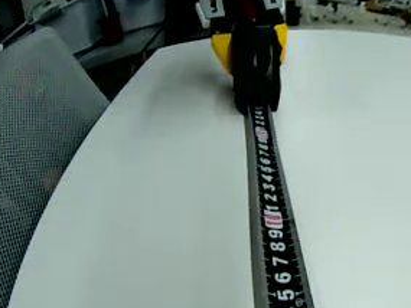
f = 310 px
What's the distance to the blade at 276,281 from the camera position? Tell me briefly.

Roughly 5.3 inches.

What is the true 3D distance from the point at 378,9 to the blade at 276,281? Tell me briefly.

Just about 201.9 inches.

Camera distance of the point at 152,250? Tell me briefly.

Close to 7.1 inches.

what depth is the point at 110,236 at
Tell me briefly.

Around 7.8 inches.

Length of the straight line joining the point at 152,250 and the point at 193,209? Tell me briefly.

1.6 inches or so.

how far is the point at 87,124 from the point at 378,170 in real life
Tell me briefly.

Around 13.7 inches.

distance camera the point at 193,209
Tell me briefly.

The camera is 7.9 inches from the point at 193,209.

In terms of distance from the camera, does the point at 378,170 exceed the point at 87,124? True or false?

False

